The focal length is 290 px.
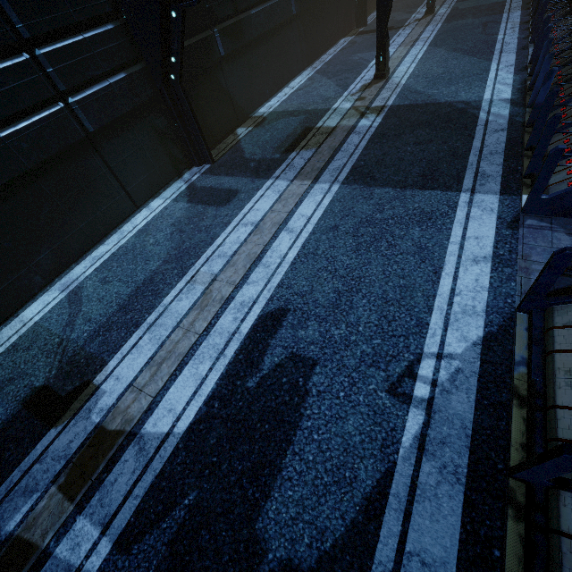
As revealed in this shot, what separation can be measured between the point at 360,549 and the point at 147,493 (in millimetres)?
2734

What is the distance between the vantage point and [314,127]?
407 inches

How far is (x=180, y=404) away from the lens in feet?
14.8

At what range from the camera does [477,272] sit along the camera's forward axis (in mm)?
4930

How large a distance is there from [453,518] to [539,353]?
231cm

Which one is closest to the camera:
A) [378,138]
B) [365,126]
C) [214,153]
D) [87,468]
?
[87,468]

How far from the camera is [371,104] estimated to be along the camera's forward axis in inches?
420

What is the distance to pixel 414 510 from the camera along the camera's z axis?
10.3ft

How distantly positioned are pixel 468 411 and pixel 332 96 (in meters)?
12.6

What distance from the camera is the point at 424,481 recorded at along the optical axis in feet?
10.8

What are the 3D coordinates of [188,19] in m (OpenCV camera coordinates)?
(-3.03, -8.26, 8.86)

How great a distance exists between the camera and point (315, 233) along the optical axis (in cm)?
650

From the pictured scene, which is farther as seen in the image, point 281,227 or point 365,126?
point 365,126

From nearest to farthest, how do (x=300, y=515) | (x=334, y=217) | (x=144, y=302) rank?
(x=300, y=515)
(x=144, y=302)
(x=334, y=217)

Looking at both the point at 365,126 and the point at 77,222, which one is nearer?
the point at 77,222

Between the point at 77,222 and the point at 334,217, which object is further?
the point at 77,222

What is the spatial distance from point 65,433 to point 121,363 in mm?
1265

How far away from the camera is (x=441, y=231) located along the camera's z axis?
18.7ft

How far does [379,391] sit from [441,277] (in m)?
2.39

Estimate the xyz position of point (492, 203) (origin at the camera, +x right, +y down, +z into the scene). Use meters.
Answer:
(4.27, -1.72, 5.93)

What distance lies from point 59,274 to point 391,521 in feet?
29.4

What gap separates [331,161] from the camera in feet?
28.0

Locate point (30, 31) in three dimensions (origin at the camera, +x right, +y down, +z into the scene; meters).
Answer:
(-5.29, -5.27, 5.93)
